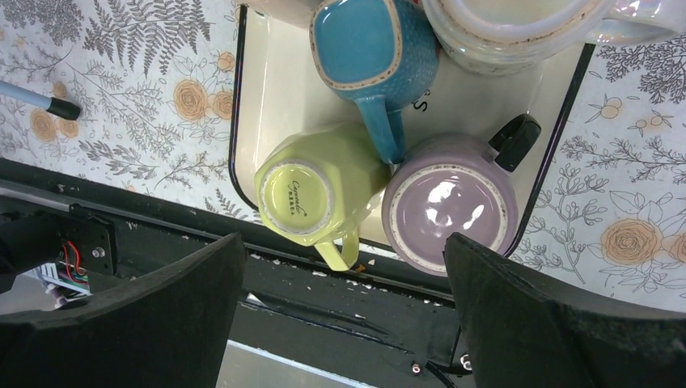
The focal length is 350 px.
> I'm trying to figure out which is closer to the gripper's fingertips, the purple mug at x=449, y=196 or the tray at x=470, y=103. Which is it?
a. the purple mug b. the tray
a
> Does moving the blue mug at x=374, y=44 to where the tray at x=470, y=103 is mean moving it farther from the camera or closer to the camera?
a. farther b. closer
a
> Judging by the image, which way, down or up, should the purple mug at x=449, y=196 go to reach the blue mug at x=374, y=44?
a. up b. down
a
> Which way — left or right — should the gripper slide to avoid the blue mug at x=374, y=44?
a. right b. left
b
